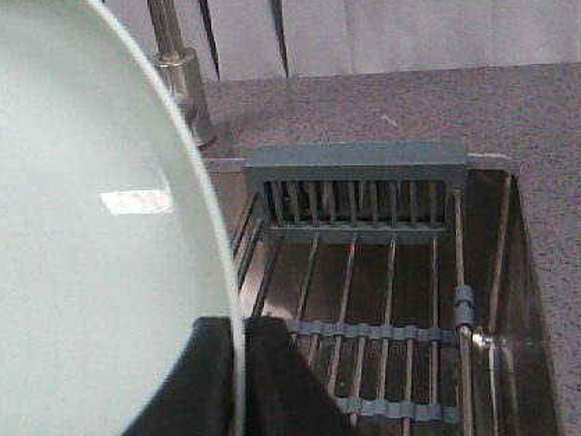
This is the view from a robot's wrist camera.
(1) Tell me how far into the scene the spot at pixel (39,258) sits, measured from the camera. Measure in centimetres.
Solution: approximately 15.4 cm
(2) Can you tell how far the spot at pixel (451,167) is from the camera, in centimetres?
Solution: approximately 59.0 cm
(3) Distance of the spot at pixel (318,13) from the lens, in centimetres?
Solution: approximately 72.4 cm
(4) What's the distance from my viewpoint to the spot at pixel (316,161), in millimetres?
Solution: approximately 618 mm
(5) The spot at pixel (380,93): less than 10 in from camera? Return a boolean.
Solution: false
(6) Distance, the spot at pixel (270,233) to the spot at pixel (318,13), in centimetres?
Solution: approximately 24.8 cm
